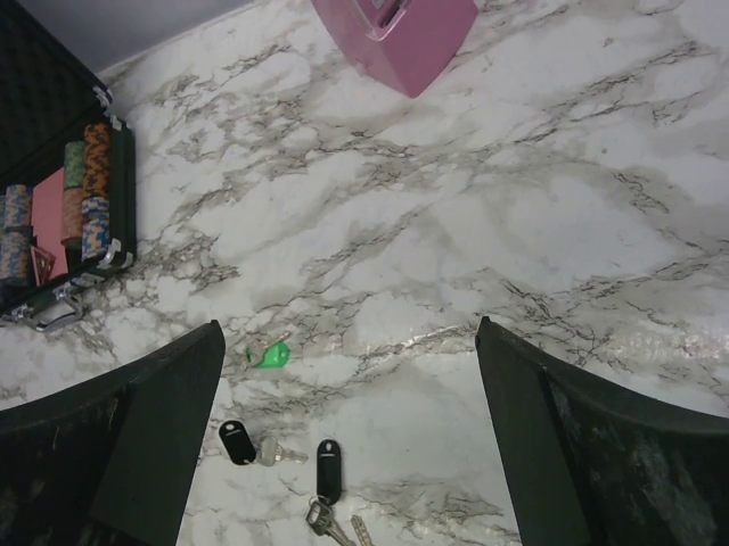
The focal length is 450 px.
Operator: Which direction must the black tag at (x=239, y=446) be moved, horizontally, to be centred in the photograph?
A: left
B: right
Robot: B
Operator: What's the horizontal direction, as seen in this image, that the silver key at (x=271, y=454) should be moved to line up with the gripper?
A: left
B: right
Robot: B
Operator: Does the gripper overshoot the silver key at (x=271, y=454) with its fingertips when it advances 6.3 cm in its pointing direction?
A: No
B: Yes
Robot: B
